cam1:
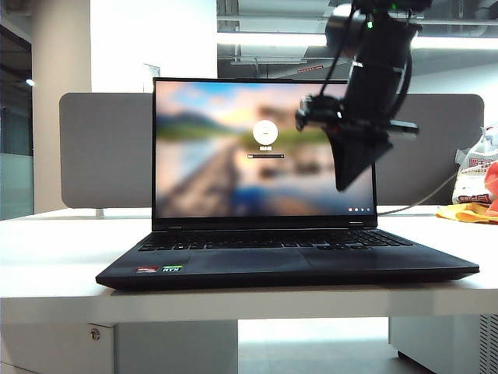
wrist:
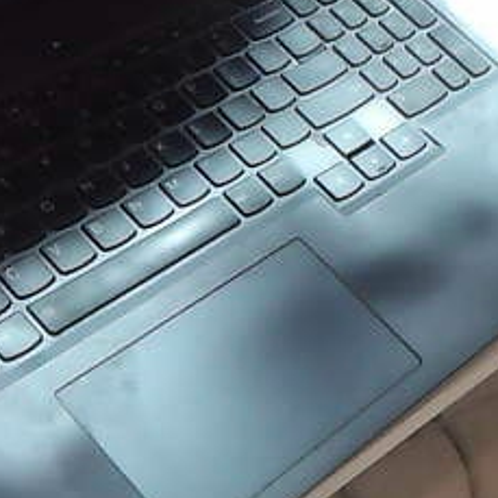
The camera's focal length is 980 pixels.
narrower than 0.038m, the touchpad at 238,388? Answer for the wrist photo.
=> no
